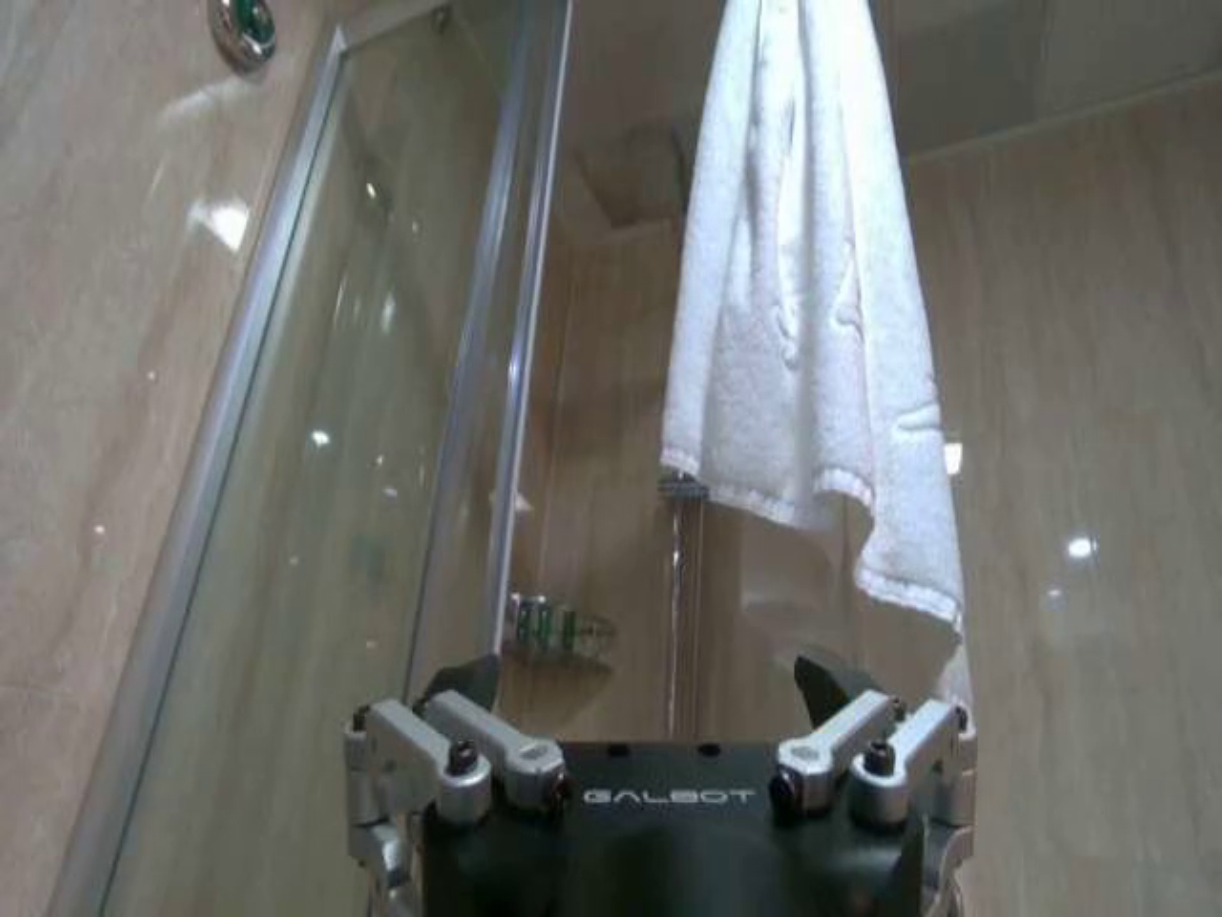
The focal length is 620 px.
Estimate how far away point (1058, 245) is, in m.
1.353
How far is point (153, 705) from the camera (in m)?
0.702
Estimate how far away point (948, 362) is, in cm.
135.4
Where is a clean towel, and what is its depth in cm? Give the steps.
Location: (799, 390)
Endpoints: (675, 340), (923, 306)
Size in pixels = sqrt((923 - 675)^2 + (340 - 306)^2) = 250 px
True size: about 25.4 cm
Distance = focal length * true size / size in pixels = 620 * 25.4 / 250 = 63.0 cm
